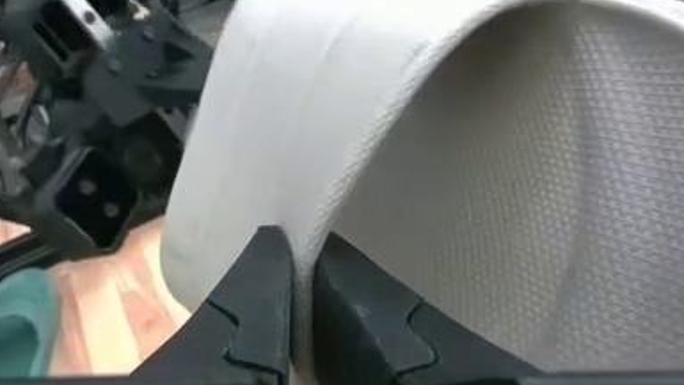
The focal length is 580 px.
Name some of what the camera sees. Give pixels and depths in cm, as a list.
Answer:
- strap [542, 141]: 14.5 cm

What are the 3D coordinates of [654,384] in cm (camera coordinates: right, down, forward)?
(1.9, 1.2, 4.0)

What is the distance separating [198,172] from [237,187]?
0.02 meters

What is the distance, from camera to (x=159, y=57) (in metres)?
0.25

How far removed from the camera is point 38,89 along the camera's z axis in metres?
0.26

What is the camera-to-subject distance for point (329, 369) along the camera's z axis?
3.57 inches

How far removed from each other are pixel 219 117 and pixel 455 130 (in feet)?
0.20

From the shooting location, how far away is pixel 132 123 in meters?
0.27

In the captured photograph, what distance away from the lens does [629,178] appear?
5.44 inches

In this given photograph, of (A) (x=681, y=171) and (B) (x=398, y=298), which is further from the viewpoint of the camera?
(A) (x=681, y=171)

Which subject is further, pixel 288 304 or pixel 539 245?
pixel 539 245

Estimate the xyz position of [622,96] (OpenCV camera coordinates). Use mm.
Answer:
(59, -21, 132)

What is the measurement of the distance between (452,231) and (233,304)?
92 millimetres

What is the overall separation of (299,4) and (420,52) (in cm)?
4.2

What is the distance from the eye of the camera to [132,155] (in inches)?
11.15

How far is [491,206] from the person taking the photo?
15.5cm

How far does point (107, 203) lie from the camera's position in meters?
0.28

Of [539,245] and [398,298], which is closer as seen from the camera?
[398,298]
